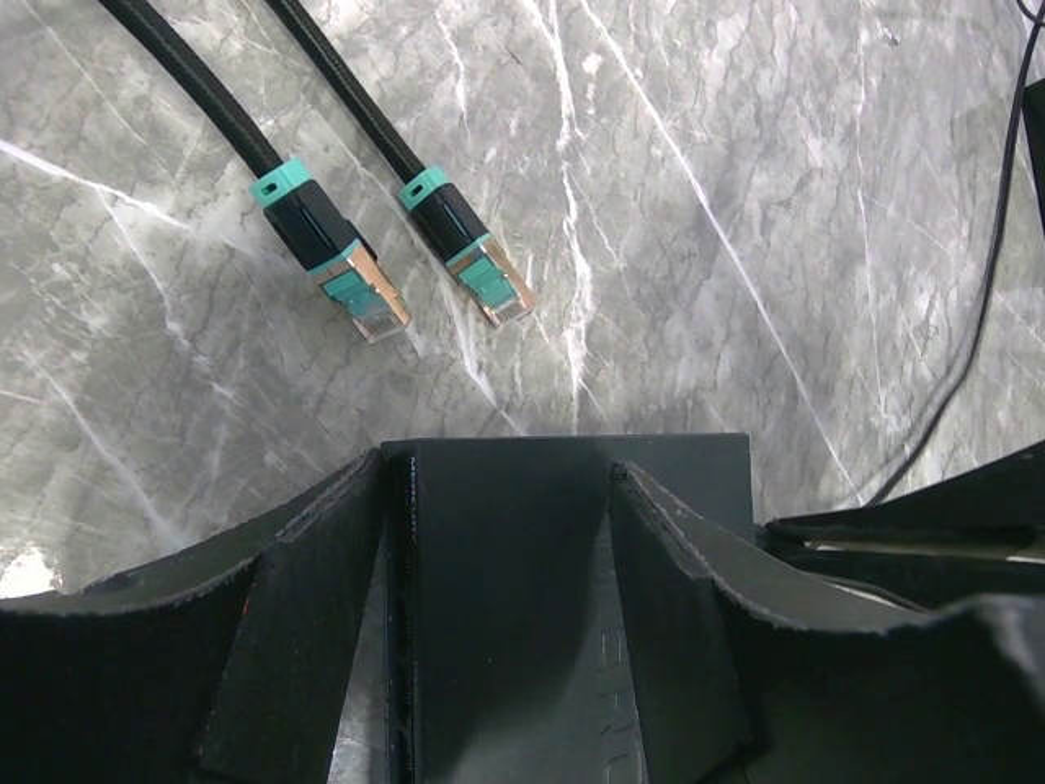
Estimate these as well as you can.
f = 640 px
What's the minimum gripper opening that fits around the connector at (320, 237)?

Something like 1.4 cm.

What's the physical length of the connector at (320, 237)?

Looks like 4.2 cm.

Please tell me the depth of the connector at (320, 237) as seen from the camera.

I'd estimate 13.6 cm.

